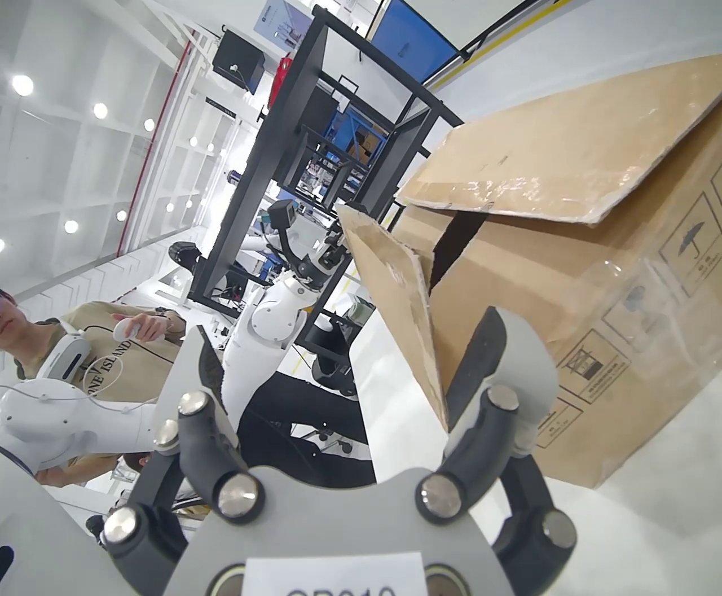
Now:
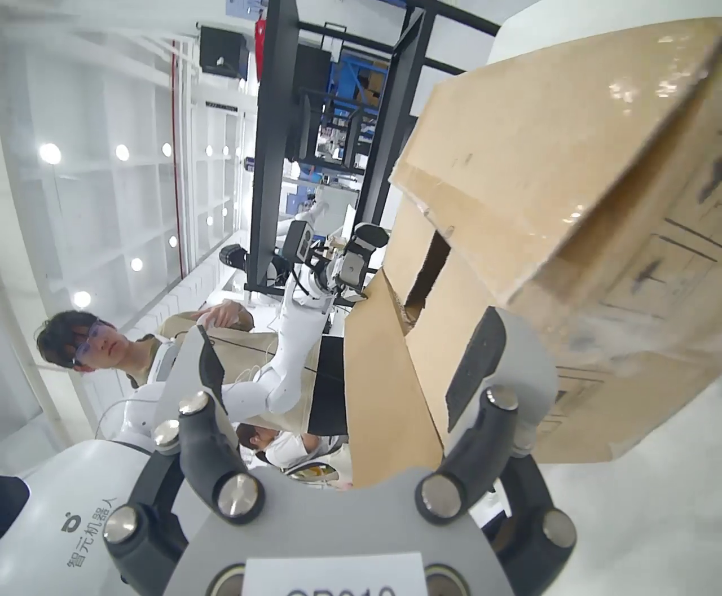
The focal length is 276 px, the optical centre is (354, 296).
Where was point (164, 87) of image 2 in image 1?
[169, 68]
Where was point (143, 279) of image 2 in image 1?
[72, 245]
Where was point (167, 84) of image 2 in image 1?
[173, 65]
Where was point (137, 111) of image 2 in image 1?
[133, 79]
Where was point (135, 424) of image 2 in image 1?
[9, 423]
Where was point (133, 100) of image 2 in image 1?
[133, 67]
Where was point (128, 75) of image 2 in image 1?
[138, 43]
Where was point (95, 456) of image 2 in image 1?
out of view
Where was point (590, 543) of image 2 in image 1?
out of view
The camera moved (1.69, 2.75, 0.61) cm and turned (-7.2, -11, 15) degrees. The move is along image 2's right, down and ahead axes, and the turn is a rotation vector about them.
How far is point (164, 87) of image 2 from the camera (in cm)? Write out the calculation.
Same point in image 1: (169, 68)
Lens distortion: too large to triangulate
Depth: about 400.9 cm
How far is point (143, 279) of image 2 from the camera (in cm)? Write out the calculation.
Same point in image 1: (72, 245)
Lens distortion: too large to triangulate
Depth: about 438.6 cm
